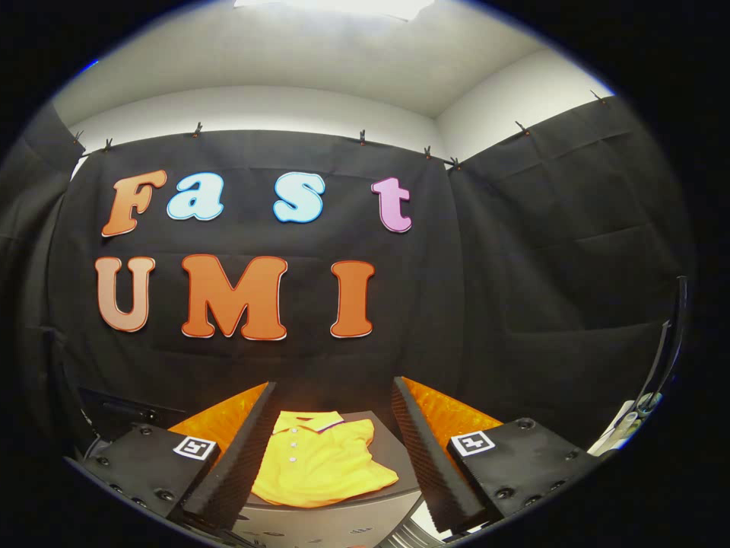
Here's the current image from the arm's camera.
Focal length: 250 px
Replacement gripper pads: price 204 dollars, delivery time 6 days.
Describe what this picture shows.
A fisheye view from a gripper shows its two fingers in front of a yellow shirt on a stand, with black cloth walls and colorful letters behind it.
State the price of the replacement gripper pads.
204 dollars
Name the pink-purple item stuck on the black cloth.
A letter t
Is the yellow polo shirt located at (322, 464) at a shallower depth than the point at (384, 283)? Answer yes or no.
yes
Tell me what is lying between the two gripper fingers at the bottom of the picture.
It is a folded yellow polo shirt.
